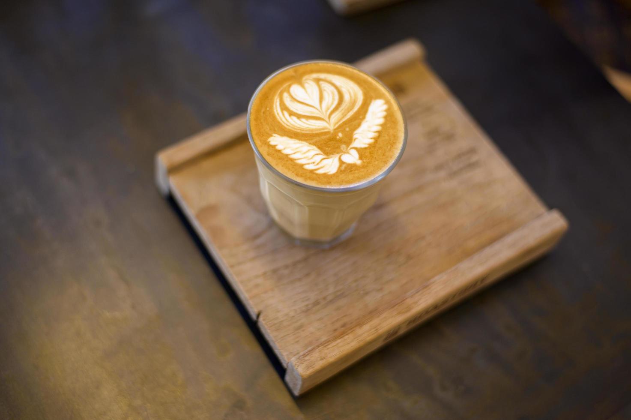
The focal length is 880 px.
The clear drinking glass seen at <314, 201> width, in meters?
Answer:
About 0.097 meters
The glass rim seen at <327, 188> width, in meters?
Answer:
About 0.082 meters
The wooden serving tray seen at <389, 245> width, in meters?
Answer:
About 0.166 meters
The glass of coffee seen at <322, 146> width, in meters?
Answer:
About 0.083 meters
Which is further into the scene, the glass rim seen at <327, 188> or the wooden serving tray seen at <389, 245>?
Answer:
The wooden serving tray
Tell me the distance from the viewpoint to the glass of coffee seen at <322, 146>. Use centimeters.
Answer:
About 47.0 centimeters
